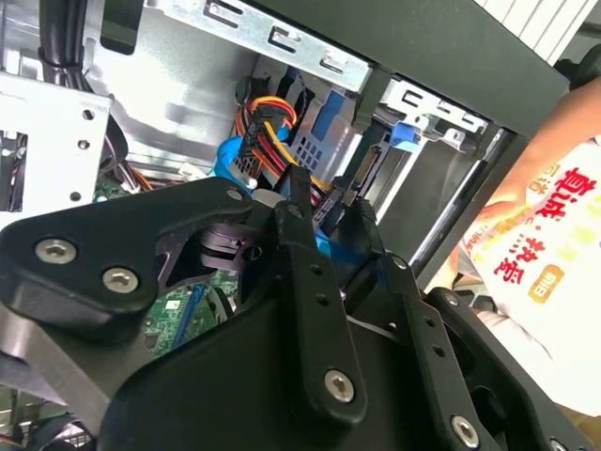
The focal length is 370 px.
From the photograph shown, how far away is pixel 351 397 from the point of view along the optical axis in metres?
0.06

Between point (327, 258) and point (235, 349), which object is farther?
point (327, 258)

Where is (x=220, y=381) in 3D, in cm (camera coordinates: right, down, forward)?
(-1.3, 2.6, 6.2)

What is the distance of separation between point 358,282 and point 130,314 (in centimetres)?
8.2

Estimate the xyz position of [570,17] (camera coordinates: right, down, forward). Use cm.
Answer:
(31.8, -24.1, 43.1)

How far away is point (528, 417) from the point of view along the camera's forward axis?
81 millimetres

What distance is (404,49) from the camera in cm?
14.3

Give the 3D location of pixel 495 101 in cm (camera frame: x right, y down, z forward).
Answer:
(9.8, -6.1, 18.5)

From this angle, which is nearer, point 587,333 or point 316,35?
point 316,35

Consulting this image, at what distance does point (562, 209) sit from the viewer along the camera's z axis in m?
0.64

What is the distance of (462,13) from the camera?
5.75 inches

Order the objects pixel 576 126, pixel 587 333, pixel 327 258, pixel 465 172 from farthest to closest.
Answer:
1. pixel 587 333
2. pixel 576 126
3. pixel 465 172
4. pixel 327 258

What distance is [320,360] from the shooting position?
65 mm

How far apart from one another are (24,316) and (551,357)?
32.05 inches

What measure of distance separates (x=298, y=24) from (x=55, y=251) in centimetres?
10.0

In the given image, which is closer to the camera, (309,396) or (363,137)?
(309,396)

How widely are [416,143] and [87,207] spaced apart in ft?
0.53

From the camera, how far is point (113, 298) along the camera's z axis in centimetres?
6.2

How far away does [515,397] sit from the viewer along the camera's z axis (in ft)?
0.28

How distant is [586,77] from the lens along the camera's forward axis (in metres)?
0.61

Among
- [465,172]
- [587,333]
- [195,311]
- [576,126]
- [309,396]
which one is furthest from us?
[587,333]

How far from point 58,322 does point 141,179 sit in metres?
0.19

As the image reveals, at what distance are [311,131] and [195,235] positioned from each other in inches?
5.47
